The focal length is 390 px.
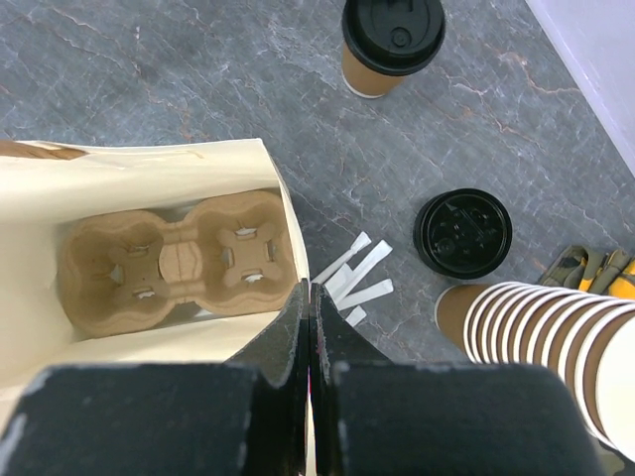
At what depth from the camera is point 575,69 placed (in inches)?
17.74

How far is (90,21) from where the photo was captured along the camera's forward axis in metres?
0.38

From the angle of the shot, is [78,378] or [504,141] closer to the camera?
[78,378]

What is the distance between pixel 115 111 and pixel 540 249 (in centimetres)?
48.5

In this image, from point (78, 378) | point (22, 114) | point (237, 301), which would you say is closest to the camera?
point (78, 378)

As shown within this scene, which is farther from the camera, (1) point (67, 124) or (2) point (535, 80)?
(2) point (535, 80)

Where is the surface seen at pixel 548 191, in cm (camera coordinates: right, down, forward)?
(27.0, -5.5, 44.7)

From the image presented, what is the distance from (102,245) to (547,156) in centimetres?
47.2

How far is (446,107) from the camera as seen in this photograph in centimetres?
43.0

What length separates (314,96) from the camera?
16.16 inches

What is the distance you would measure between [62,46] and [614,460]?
2.354ft

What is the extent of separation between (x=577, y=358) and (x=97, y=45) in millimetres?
479

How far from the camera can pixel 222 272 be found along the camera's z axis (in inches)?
12.75

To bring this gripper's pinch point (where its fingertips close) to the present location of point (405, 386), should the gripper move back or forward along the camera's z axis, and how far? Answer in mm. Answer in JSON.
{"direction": "back", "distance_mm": 116}

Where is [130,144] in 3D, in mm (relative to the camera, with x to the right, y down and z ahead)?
(-186, -95, 386)

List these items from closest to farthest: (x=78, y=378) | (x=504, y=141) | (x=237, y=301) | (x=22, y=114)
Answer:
1. (x=78, y=378)
2. (x=237, y=301)
3. (x=22, y=114)
4. (x=504, y=141)

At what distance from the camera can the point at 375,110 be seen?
1.375 ft

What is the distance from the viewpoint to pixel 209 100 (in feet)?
1.30

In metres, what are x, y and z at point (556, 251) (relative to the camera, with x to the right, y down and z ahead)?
(0.280, 0.015, 0.449)

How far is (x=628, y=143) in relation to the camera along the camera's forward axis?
17.92 inches

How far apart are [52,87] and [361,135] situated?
12.32 inches

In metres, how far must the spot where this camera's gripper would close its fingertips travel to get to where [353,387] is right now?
0.12

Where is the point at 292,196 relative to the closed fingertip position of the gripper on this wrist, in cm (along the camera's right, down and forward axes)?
(-2.3, -6.5, 25.9)

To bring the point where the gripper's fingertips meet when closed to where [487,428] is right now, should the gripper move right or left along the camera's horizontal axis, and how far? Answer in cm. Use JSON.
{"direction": "right", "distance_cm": 1.6}

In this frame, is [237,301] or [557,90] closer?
[237,301]

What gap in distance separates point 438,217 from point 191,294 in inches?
9.63

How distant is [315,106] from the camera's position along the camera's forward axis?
0.41 m
